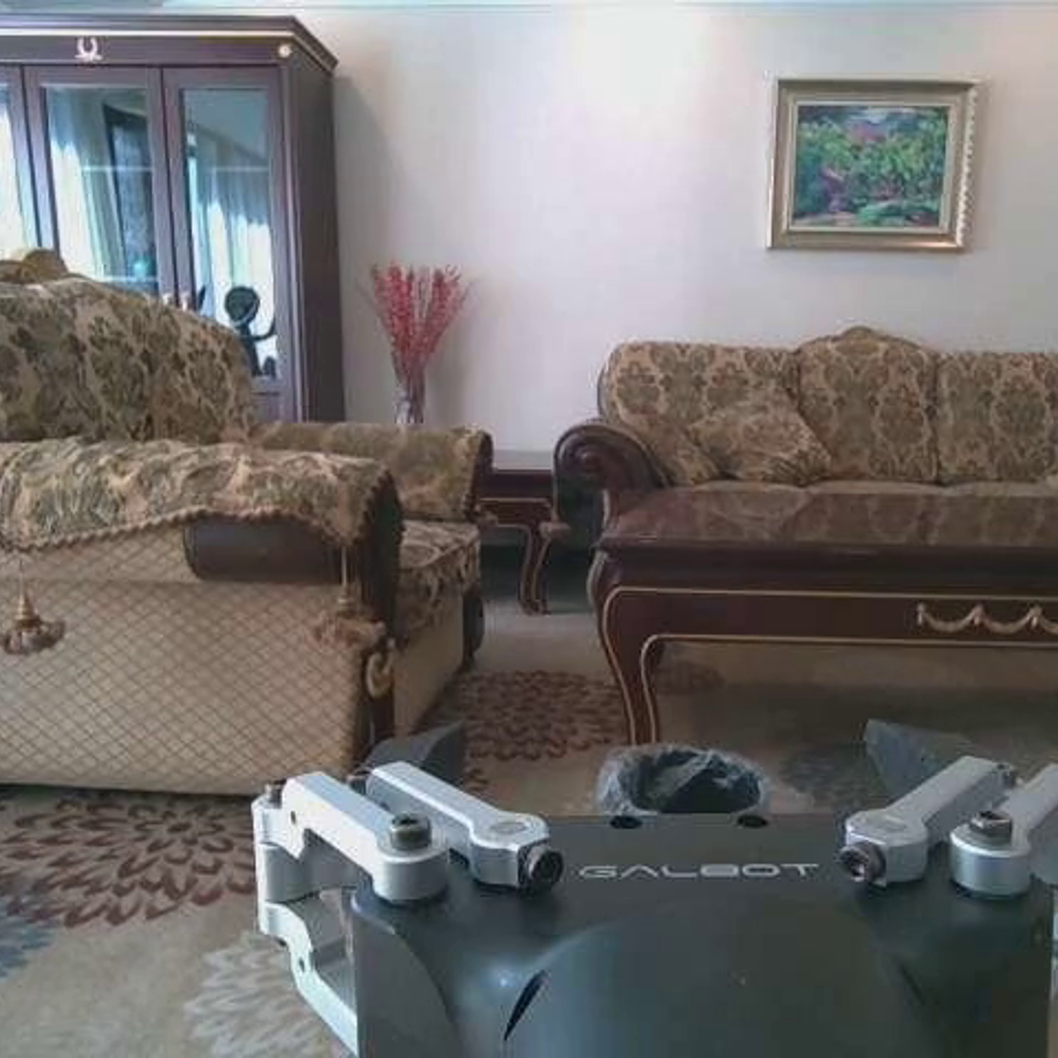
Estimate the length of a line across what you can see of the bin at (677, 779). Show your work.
Physical size ≈ 23.6 cm
Edges: (598, 779), (765, 779)
Size in the image = 765 - 598 = 167 px
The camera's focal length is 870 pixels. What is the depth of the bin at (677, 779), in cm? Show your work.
Depth = focal length × physical size / size in the image = 870 × 23.6 / 167 = 122.9 cm
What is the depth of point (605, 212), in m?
3.498
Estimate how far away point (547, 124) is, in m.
3.447
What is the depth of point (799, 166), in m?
3.427
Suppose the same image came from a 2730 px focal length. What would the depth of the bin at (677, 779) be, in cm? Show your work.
Depth = focal length × physical size / size in the image = 2730 × 23.6 / 167 = 385.8 cm
